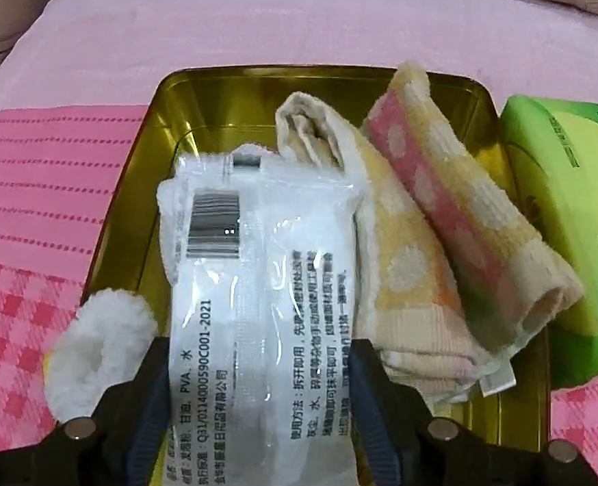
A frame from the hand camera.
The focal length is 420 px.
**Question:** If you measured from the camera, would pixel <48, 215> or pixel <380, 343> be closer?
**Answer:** pixel <380, 343>

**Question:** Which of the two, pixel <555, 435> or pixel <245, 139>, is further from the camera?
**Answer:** pixel <245, 139>

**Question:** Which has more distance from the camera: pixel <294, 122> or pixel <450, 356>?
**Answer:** pixel <294, 122>

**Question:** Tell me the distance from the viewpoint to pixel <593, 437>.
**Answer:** about 15.4 centimeters

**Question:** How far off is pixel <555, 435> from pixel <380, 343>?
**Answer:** about 12.2 centimeters

